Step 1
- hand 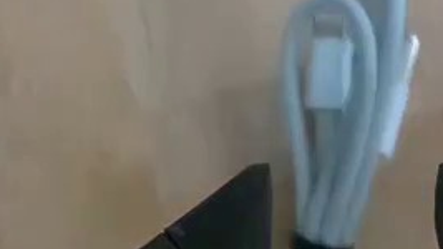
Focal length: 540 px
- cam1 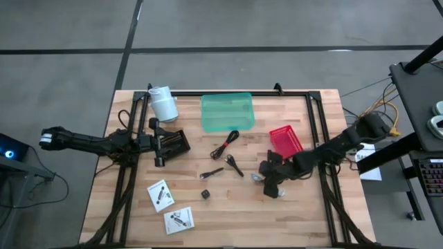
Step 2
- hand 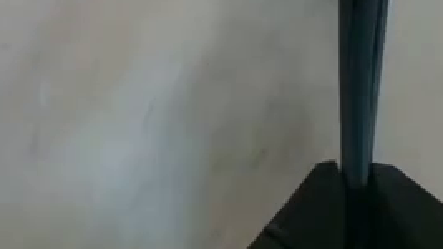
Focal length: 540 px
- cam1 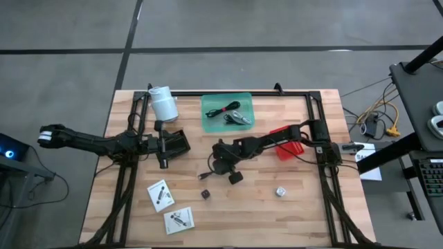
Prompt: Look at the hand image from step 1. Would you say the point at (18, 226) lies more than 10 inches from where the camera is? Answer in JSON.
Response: {"answer": false}

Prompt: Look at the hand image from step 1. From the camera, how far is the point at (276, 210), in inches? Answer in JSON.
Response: {"answer_in": 5.3}

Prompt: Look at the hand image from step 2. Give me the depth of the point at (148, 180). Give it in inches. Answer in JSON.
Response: {"answer_in": 4.6}

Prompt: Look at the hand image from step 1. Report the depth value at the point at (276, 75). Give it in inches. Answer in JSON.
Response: {"answer_in": 5.4}

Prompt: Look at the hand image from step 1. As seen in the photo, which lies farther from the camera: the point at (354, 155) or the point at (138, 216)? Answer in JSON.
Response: {"answer": "point at (138, 216)"}

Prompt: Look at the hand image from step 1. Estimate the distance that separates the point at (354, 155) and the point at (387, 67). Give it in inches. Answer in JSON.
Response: {"answer_in": 0.8}

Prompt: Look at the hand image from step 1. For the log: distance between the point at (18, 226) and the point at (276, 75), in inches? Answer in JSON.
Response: {"answer_in": 3.0}

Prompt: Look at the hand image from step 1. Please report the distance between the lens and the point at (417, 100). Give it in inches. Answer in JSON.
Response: {"answer_in": 5.0}

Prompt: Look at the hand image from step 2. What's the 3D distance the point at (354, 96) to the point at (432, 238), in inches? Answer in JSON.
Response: {"answer_in": 1.4}

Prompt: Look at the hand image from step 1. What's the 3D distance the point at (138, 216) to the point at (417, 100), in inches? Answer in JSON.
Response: {"answer_in": 3.0}

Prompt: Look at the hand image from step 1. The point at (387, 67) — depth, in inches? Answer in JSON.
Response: {"answer_in": 4.6}

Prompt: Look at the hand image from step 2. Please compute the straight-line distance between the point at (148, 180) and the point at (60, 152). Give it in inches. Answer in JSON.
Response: {"answer_in": 0.7}

